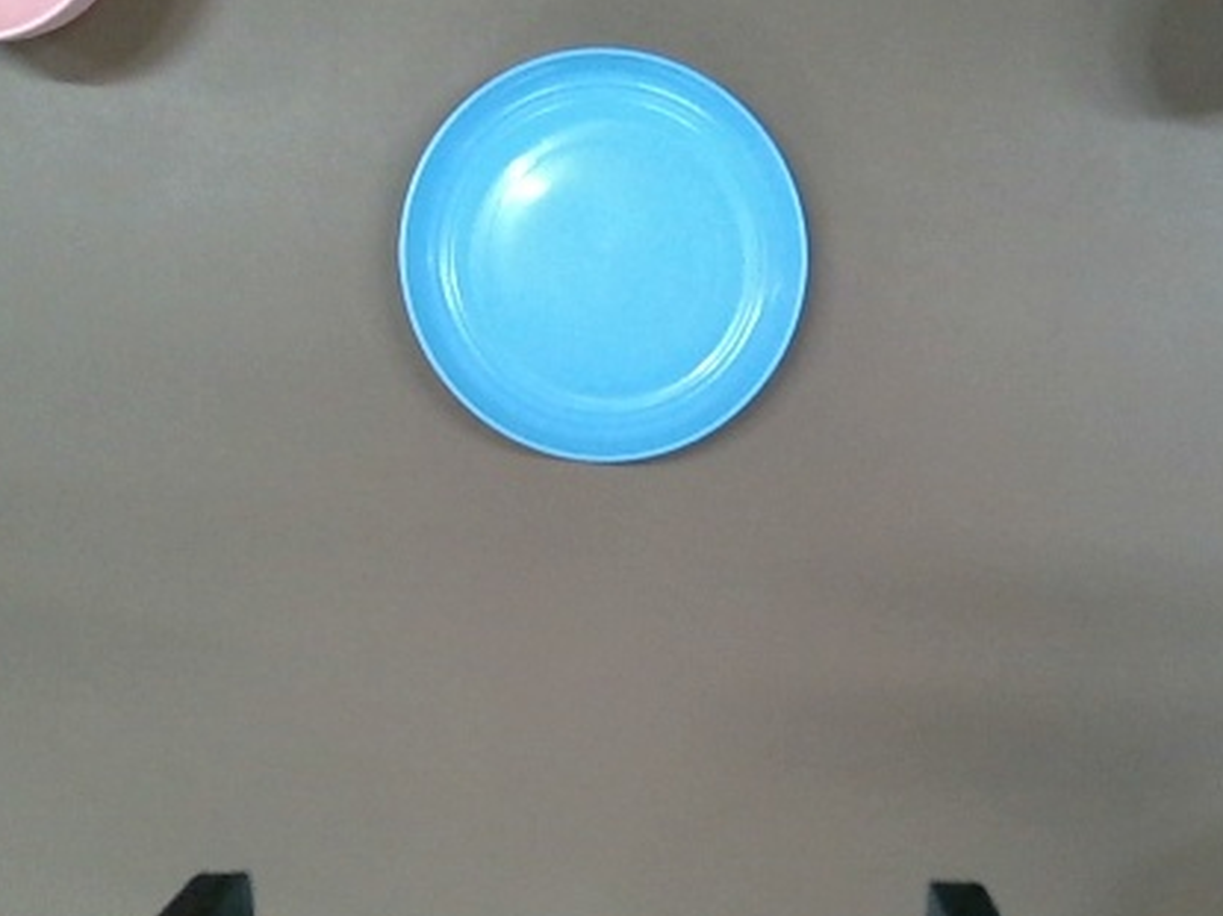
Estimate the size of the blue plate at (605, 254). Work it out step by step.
Real span ≈ 20.2 cm
Edges: (511, 440), (695, 71)
Span in the image = √((695 − 511)² + (440 − 71)²) = 412 px
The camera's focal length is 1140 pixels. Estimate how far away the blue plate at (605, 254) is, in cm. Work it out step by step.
Depth = focal length × real span / span in the image = 1140 × 20.2 / 412 = 55.9 cm
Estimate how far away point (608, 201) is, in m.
0.568
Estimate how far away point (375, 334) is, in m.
0.584
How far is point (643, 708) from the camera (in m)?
0.622
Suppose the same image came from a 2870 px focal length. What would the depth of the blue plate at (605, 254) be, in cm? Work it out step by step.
Depth = focal length × real span / span in the image = 2870 × 20.2 / 412 = 140.7 cm
